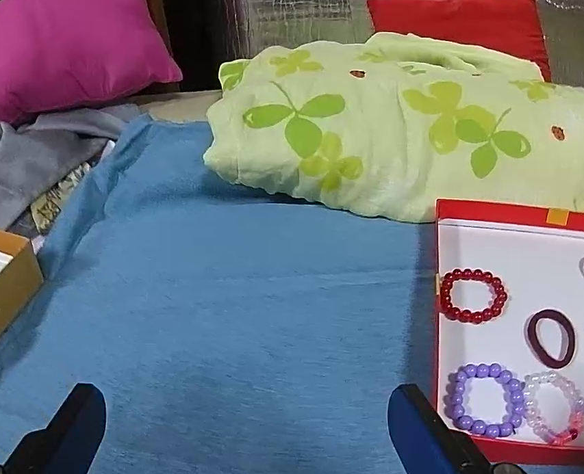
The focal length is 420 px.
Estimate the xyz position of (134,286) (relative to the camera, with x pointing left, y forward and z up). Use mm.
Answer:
(150, 380, -47)

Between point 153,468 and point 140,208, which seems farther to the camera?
point 140,208

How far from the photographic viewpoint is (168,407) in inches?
10.30

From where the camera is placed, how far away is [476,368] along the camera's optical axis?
259 millimetres

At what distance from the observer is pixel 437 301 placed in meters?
0.297

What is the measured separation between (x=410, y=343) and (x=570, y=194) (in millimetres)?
282

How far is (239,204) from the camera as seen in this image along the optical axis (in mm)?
495

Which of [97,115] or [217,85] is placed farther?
[217,85]

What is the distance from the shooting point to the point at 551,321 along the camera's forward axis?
0.288 metres

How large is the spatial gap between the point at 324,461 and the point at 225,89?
0.530 metres

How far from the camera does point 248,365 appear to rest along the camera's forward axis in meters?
0.290

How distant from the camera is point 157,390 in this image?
0.899 ft

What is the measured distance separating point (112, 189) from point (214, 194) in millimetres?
147

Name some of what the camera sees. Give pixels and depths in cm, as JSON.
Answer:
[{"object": "magenta pillow", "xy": [69, 31], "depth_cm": 60.4}]

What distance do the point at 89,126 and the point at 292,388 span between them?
0.572 metres

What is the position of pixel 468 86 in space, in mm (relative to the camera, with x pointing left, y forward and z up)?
(-218, 459, 186)

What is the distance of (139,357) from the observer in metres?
0.303

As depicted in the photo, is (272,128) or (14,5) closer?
(272,128)
